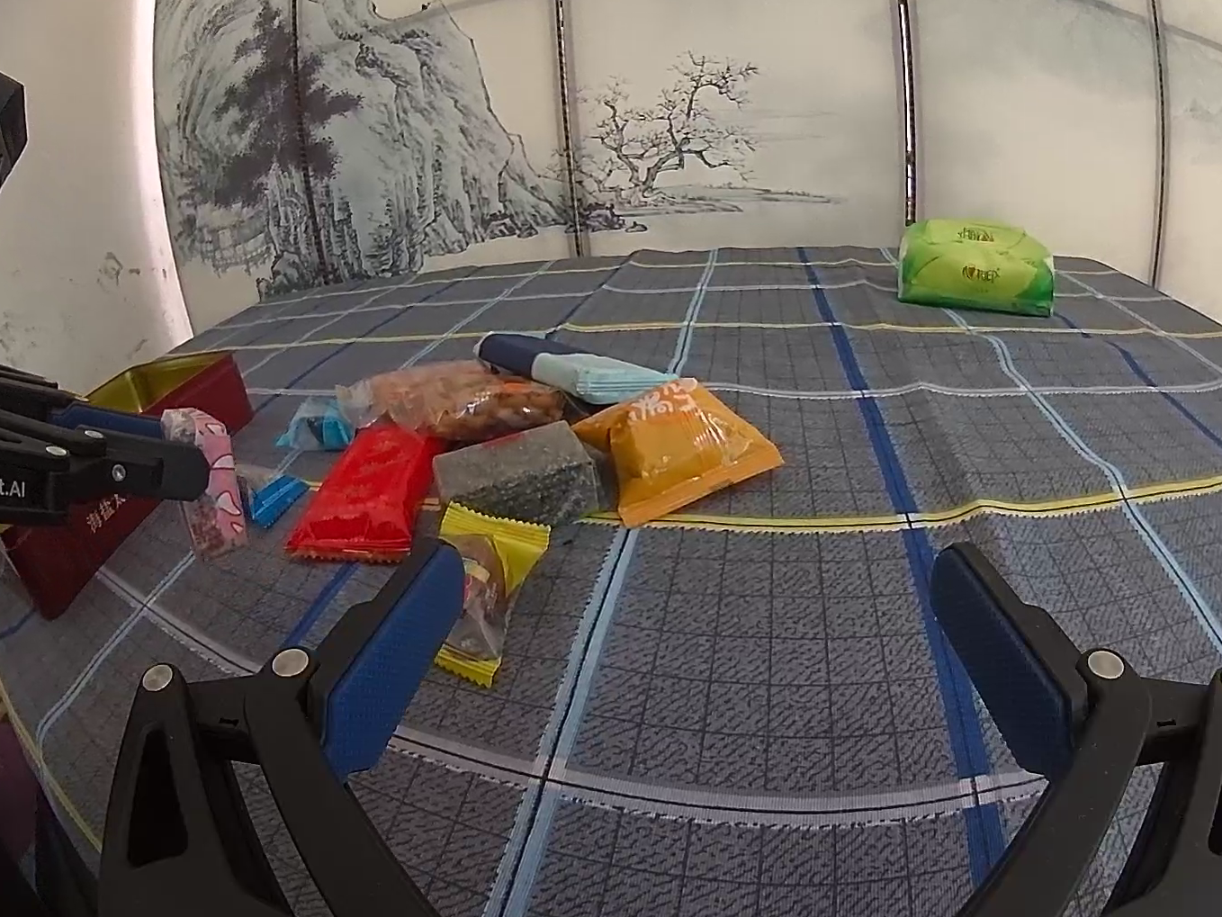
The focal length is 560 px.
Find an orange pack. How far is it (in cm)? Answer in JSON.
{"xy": [676, 444], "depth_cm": 21.5}
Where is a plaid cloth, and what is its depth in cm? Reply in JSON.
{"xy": [731, 728], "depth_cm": 12.4}
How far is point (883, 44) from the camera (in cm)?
64.5
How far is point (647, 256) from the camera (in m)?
0.658
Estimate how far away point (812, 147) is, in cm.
72.4
